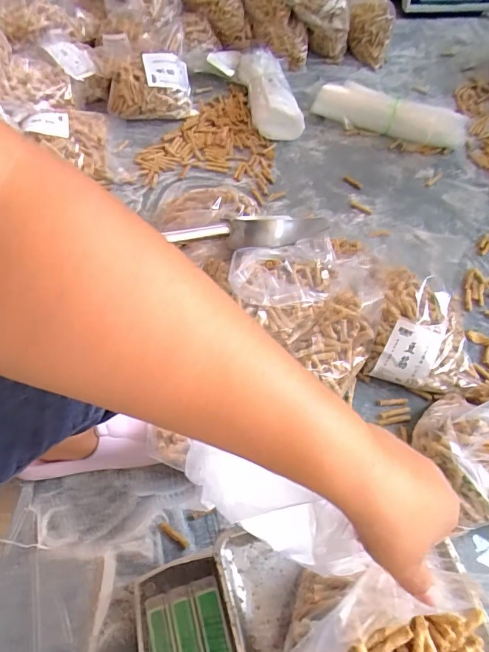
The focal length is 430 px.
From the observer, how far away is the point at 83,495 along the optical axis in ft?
1.851

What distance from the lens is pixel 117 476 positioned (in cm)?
57.7

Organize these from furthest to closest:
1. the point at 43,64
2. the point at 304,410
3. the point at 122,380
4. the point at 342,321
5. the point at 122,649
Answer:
the point at 43,64
the point at 342,321
the point at 122,649
the point at 304,410
the point at 122,380

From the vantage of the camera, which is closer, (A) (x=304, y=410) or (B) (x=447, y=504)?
(A) (x=304, y=410)

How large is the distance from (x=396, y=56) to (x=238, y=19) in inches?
18.43

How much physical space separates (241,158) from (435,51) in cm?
78.5

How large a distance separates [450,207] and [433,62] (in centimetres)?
60.4

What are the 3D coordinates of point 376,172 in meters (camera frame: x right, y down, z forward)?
(0.289, -0.338, 0.936)

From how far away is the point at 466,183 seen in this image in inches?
37.26

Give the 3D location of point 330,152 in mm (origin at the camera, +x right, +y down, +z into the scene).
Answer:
(198, -398, 977)

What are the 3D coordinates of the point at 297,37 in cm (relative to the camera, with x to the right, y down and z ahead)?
(13.8, -74.8, 110.7)

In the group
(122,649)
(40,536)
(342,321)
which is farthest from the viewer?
(342,321)

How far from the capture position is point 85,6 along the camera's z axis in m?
1.021

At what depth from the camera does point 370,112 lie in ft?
3.300

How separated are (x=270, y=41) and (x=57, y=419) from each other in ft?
3.802

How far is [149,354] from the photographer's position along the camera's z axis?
0.569ft

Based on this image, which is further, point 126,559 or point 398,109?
point 398,109

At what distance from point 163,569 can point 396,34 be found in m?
1.497

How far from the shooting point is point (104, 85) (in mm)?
965

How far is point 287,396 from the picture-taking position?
0.647ft

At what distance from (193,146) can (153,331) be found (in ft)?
2.869

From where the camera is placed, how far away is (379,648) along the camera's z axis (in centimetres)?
33.3

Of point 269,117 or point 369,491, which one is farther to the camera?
point 269,117
